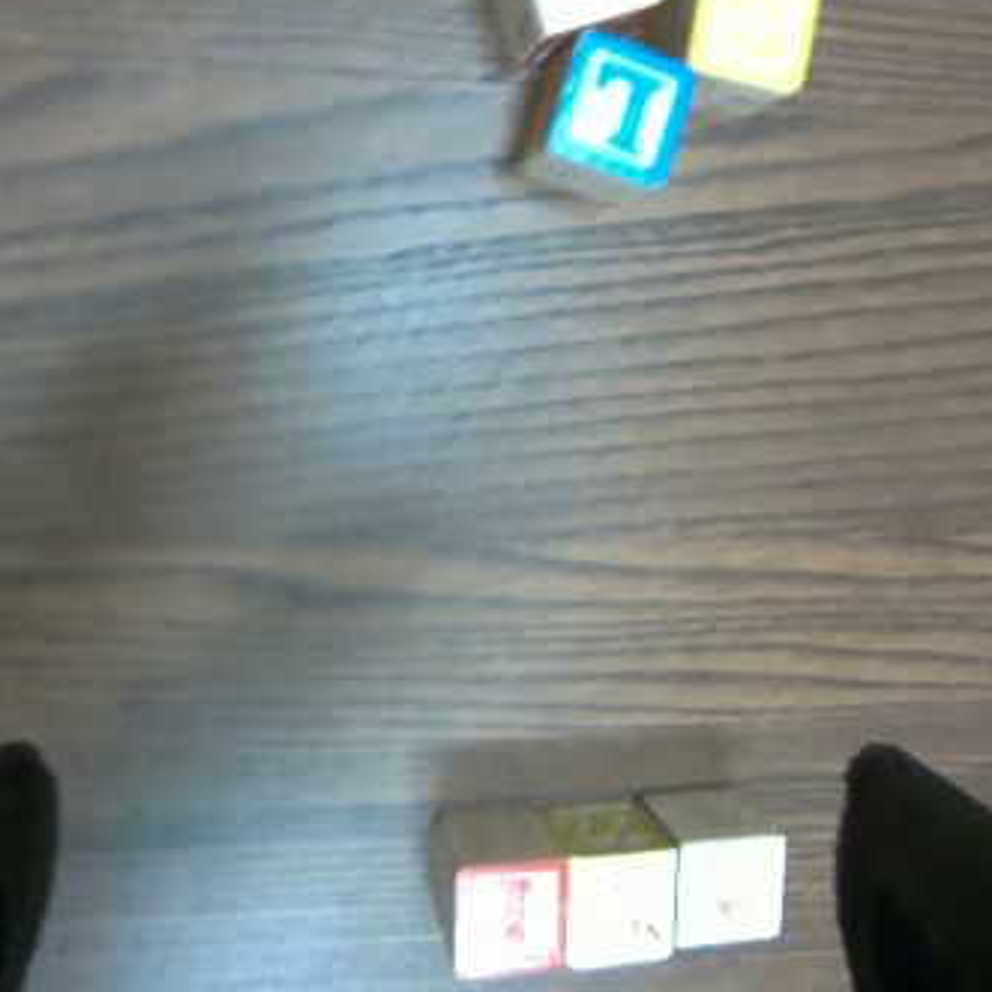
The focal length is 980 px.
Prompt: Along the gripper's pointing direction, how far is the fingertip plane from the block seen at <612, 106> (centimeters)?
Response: Roughly 17.0 centimeters ahead of the tips.

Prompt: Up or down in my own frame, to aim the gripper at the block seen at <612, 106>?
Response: Shift up.

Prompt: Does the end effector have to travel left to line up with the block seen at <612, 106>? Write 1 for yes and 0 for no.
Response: 0

